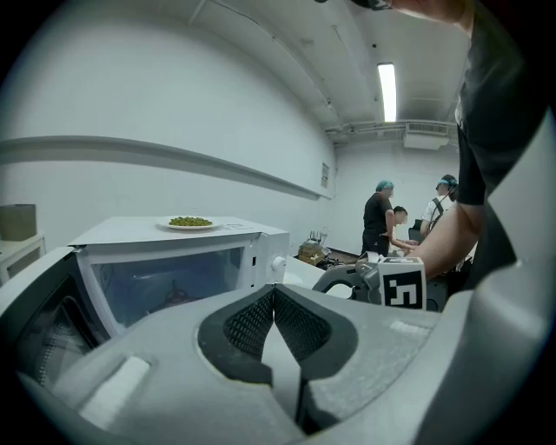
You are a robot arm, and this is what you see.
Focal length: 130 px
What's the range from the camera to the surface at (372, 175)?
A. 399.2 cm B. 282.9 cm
B

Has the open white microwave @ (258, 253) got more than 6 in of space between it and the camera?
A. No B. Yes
B

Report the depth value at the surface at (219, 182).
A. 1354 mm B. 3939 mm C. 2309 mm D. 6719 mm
A

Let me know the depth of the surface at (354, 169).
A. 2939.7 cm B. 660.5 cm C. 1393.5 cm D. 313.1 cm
D

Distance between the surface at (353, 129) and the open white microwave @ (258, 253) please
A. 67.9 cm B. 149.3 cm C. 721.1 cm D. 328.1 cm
D

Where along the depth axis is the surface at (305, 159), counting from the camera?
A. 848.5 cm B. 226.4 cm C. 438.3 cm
B

